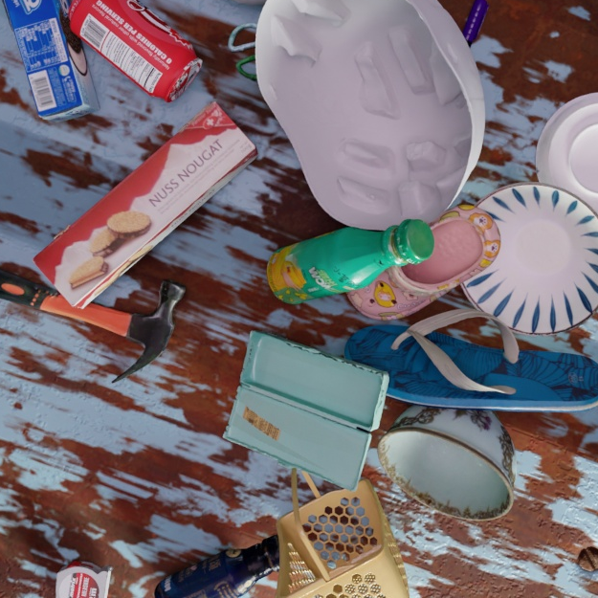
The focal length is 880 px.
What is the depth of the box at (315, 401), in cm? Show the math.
Edges: (240, 376), (380, 421)
Real size across the view ≈ 16.6 cm
Size in the image = √((380 − 240)² + (421 − 376)²) = 147 px
Depth = focal length × real size ÷ size in the image = 880 × 16.6 ÷ 147 = 99.4 cm
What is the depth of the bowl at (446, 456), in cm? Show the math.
Edges: (378, 459), (514, 459)
Real size across the view ≈ 15.5 cm
Size in the image = 514 − 378 = 136 px
Depth = focal length × real size ÷ size in the image = 880 × 15.5 ÷ 136 = 100.3 cm
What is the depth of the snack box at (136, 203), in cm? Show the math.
Edges: (54, 286), (238, 126)
Real size across the view ≈ 27.6 cm
Size in the image = √((238 − 54)² + (286 − 126)²) = 244 px
Depth = focal length × real size ÷ size in the image = 880 × 27.6 ÷ 244 = 99.5 cm
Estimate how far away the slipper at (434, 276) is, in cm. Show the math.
Edges: (369, 317), (491, 217)
Real size across the view ≈ 17.6 cm
Size in the image = √((491 − 369)² + (317 − 217)²) = 158 px
Depth = focal length × real size ÷ size in the image = 880 × 17.6 ÷ 158 = 98.0 cm
